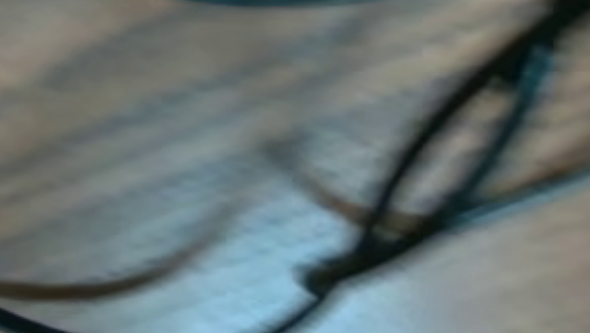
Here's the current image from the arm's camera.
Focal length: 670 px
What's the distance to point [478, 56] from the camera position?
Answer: 0.168 m
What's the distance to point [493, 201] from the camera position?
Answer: 0.183 m
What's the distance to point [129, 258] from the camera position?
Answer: 0.176 m
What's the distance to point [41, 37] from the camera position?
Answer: 0.155 m
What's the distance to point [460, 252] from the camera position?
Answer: 0.187 m
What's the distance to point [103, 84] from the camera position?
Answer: 0.160 m
